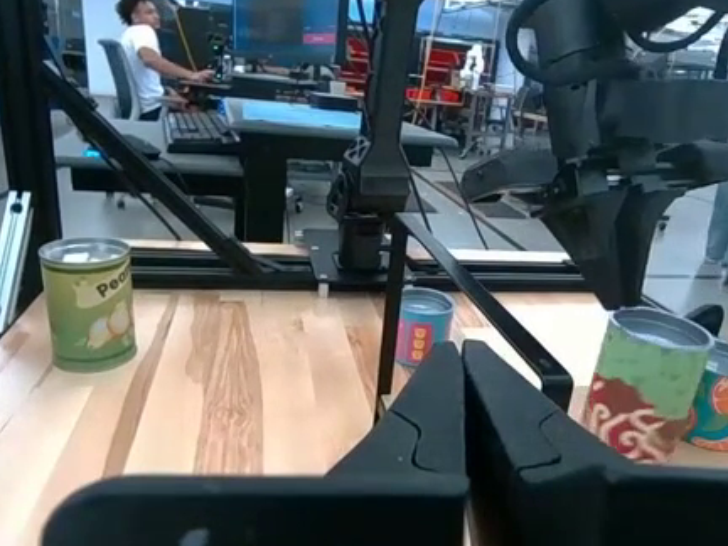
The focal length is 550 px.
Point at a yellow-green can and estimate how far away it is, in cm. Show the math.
Location: (85, 263)
Endpoints: (83, 237), (96, 372)
Apparent span = sqrt((96 - 83)^2 + (372 - 237)^2) = 136 px
Real span ≈ 11.5 cm
Distance from the camera = focal length * real span / apparent span = 550 * 11.5 / 136 = 46.5 cm
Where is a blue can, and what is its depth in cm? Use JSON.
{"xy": [427, 314], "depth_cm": 51.4}
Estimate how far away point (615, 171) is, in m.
0.330
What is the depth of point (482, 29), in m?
4.616
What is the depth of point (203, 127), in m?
1.315
